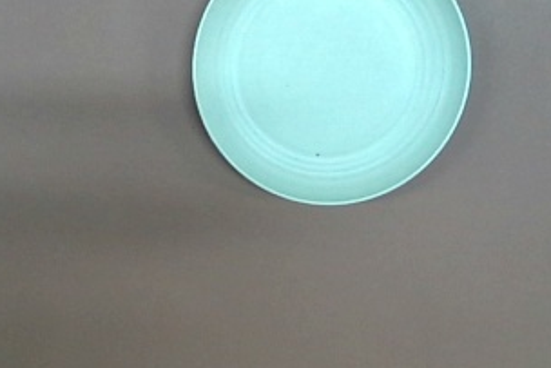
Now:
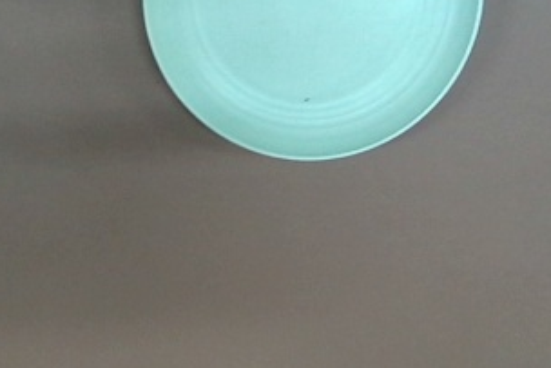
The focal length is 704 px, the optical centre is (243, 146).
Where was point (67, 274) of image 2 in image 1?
[89, 294]
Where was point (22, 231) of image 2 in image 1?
[55, 250]
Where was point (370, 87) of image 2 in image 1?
[372, 148]
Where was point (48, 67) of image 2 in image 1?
[101, 106]
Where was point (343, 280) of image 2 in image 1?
[335, 320]
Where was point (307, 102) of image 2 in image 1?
[318, 156]
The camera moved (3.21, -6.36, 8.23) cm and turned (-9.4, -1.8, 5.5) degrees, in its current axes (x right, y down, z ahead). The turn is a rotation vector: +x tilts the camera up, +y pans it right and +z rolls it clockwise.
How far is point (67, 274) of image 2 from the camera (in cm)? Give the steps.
Match in image 1: (89, 294)
Lens distortion: small
Corrected for the turn = (89, 294) rotated by (9.4, 1.8, -5.5) degrees = (124, 189)
Parallax in y = 189 - 274 = -85 px
Pixels from centre = 189 - 146 = 43 px
Depth = (focal length * move down - pixels from centre * move ahead) / parallax = (704 * (-6.36) - 43 * 8.23) / (-85) = (-4477.44 - 353.89) / (-85) = -4831.33 / (-85) = 56.8 cm
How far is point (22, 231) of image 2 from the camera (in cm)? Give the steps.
Match in image 1: (55, 250)
Lens distortion: small
Corrected for the turn = (55, 250) rotated by (9.4, 1.8, -5.5) degrees = (86, 150)
Parallax in y = 150 - 231 = -81 px
Pixels from centre = 150 - 146 = 4 px
Depth = (focal length * move down - pixels from centre * move ahead) / parallax = (704 * (-6.36) - 4 * 8.23) / (-81) = (-4477.44 - 32.92) / (-81) = -4510.36 / (-81) = 55.7 cm
